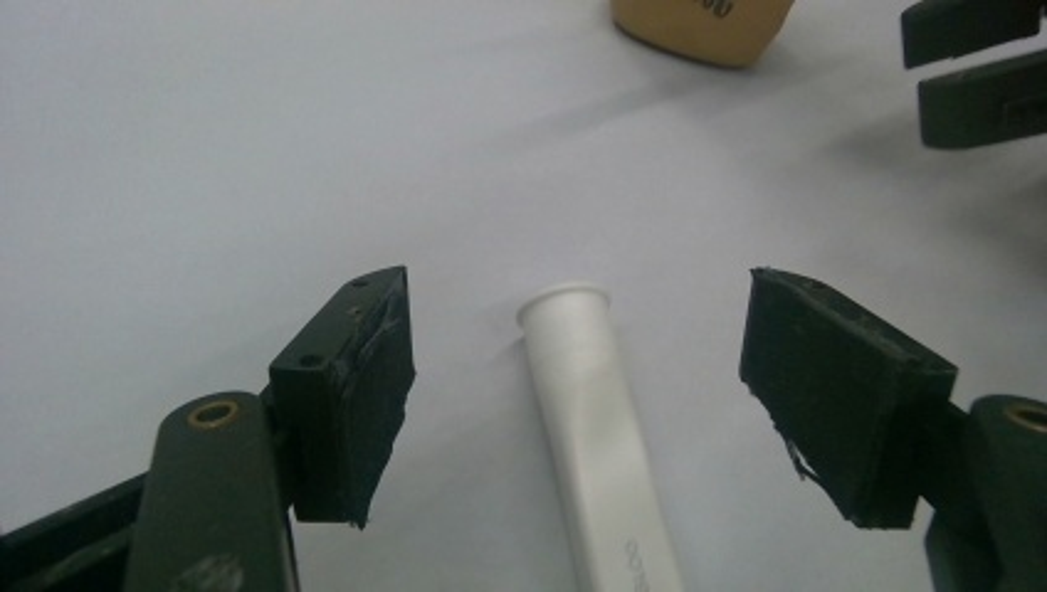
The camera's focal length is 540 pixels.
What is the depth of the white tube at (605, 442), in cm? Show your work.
Physical span ≈ 2.1 cm
Edge pixels: (554, 455), (640, 434)
Apparent span = √((640 - 554)² + (455 - 434)²) = 89 px
Distance from the camera = focal length × physical span / apparent span = 540 × 2.1 / 89 = 12.7 cm
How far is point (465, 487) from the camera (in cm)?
13.5
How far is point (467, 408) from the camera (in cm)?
14.6
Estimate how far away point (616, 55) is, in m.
0.246
